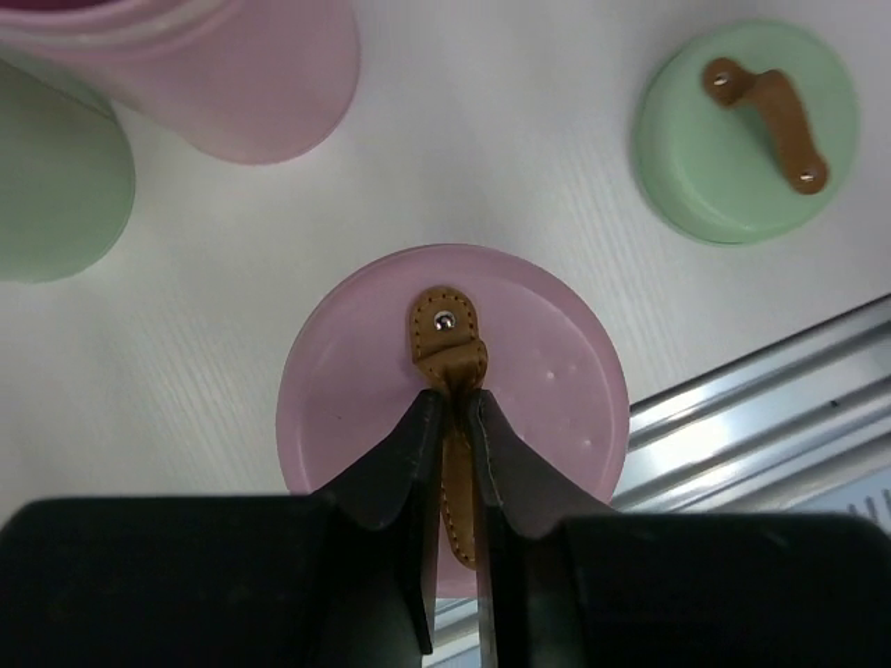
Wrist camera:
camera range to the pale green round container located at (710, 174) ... 26.2 cm
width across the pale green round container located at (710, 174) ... 10.9 cm
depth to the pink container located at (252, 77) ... 17.1 cm
